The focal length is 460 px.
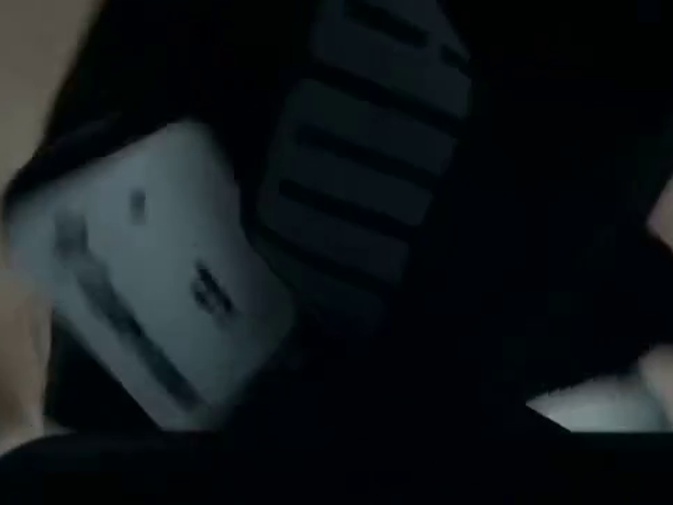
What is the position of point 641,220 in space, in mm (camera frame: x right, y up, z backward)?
(89, 9, -133)

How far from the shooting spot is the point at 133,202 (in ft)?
0.329

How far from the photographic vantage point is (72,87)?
0.441ft

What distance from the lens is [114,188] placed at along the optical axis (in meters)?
0.098

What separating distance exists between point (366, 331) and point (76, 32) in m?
0.120

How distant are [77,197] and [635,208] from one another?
0.145 metres

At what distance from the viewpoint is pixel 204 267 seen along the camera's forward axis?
10.7 centimetres

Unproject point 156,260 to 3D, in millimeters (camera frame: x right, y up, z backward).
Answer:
(-42, -2, -105)

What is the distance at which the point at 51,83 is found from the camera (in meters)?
0.137

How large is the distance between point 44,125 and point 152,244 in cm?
7.3

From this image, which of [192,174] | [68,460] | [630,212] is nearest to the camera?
[68,460]

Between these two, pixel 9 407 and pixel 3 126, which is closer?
pixel 3 126

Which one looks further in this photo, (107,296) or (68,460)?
(107,296)

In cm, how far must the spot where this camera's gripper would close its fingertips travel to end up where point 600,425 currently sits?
11.5

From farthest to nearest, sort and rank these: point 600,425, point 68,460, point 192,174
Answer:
point 600,425 → point 192,174 → point 68,460

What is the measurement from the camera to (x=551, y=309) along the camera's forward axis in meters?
0.133

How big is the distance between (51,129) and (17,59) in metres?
0.021

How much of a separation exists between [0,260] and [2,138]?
0.044 meters

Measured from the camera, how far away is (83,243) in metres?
0.101

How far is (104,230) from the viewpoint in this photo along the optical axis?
0.101 meters

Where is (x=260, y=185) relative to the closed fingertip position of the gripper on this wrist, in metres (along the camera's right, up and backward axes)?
(-0.027, 0.035, 0.002)

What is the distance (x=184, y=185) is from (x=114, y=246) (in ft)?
0.070

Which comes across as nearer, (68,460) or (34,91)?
(68,460)

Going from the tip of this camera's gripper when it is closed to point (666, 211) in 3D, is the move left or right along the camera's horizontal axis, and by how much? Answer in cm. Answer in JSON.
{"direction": "right", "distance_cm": 10.3}

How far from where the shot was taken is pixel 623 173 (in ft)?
0.416

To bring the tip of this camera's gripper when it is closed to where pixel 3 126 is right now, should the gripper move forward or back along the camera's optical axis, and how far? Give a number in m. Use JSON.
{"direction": "forward", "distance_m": 0.032}

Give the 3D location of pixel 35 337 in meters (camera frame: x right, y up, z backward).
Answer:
(-0.115, -0.032, -0.170)
